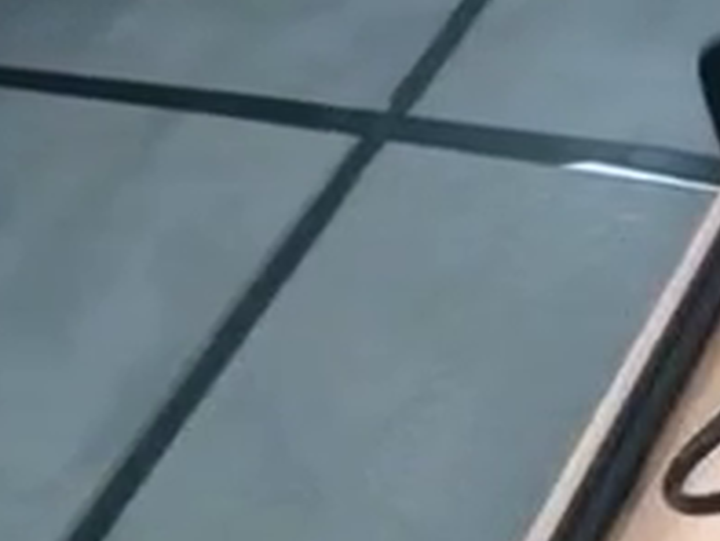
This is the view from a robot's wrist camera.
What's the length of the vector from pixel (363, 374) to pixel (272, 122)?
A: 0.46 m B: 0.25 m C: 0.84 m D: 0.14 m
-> C
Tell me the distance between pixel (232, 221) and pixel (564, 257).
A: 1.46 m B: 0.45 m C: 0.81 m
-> C
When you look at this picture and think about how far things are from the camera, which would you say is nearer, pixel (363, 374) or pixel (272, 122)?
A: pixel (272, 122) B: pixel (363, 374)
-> B
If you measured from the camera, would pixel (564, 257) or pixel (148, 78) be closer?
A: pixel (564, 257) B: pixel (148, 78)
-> A
